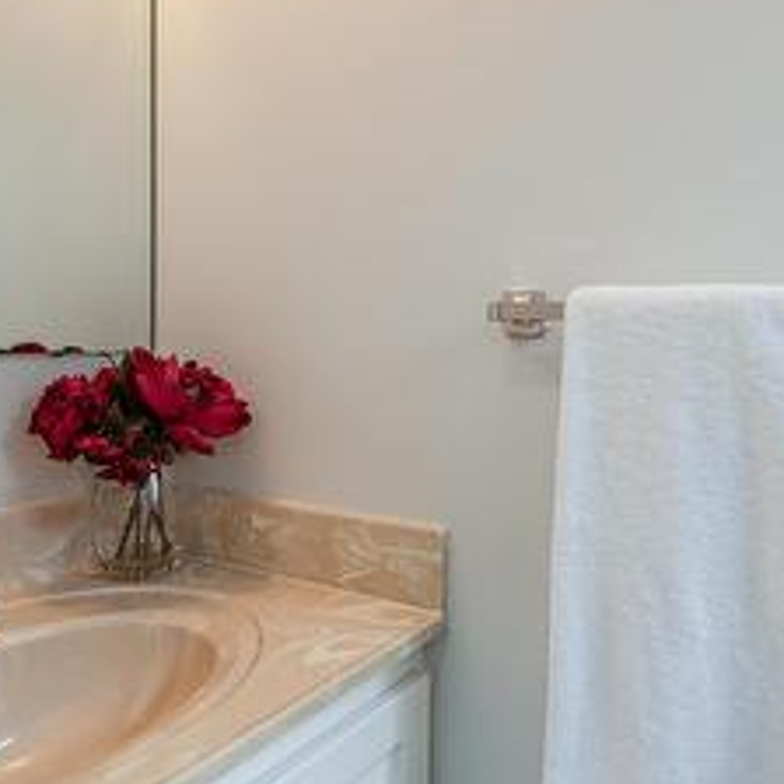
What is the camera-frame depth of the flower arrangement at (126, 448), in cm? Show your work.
Edge pixels: (62, 375), (168, 568)
True size across the view: about 28.9 cm
Apparent size = sqrt((168 - 62)^2 + (568 - 375)^2) = 220 px
Focal length: about 750 px
Depth = focal length * true size / apparent size = 750 * 28.9 / 220 = 98.5 cm
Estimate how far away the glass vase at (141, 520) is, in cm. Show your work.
Edge pixels: (149, 472), (148, 578)
True size across the view: about 15.1 cm
Apparent size = sqrt((149 - 148)^2 + (578 - 472)^2) = 106 px
Depth = focal length * true size / apparent size = 750 * 15.1 / 106 = 106.8 cm
